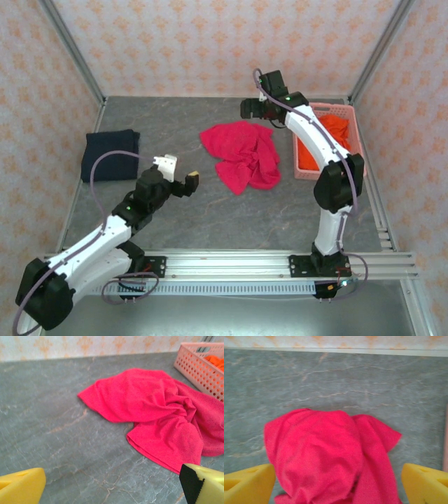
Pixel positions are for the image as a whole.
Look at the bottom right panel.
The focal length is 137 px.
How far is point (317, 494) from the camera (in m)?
0.223
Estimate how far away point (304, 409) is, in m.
0.324
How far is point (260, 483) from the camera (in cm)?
7.8
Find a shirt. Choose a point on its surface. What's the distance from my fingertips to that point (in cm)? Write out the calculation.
Where the fingertips would meet: pixel (338, 470), depth ≈ 9.3 cm
Shirt: pixel (329, 455), depth ≈ 23.9 cm
Forward = object depth − fingertip depth = 23.9 − 9.3 = 14.6 cm
Right of the fingertips ≈ -1.4 cm
Down from the fingertips ≈ 2.8 cm
Distance = √(forward² + right² + down²) = √(14.6² + (-1.4)² + 2.8²) = 14.9 cm
